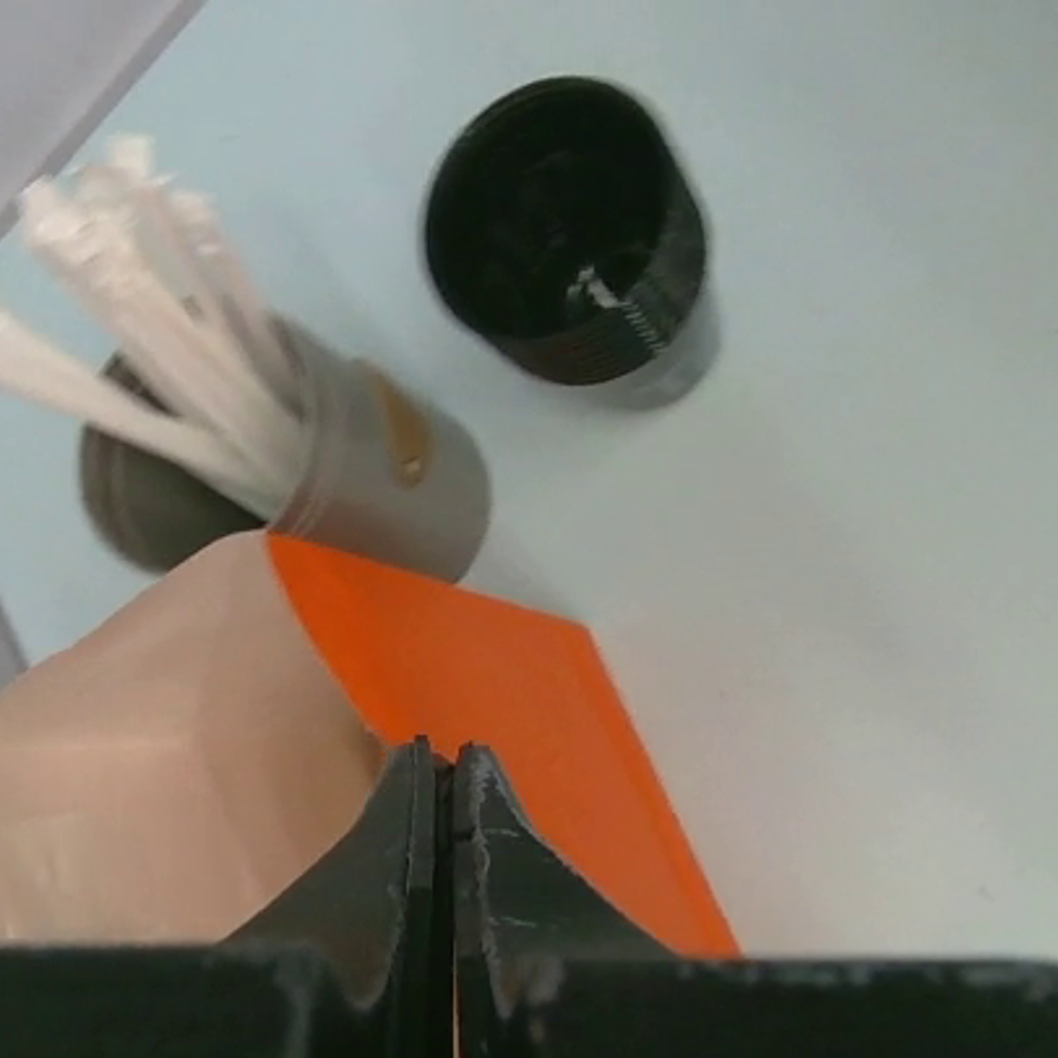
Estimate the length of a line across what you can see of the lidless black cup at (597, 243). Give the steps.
True span ≈ 8.7 cm
Opposite edges: (453, 316), (693, 196)
Apparent span = √((693 − 453)² + (316 − 196)²) = 268 px
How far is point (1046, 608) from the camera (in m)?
0.39
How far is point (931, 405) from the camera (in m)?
0.41
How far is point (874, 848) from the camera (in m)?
0.41
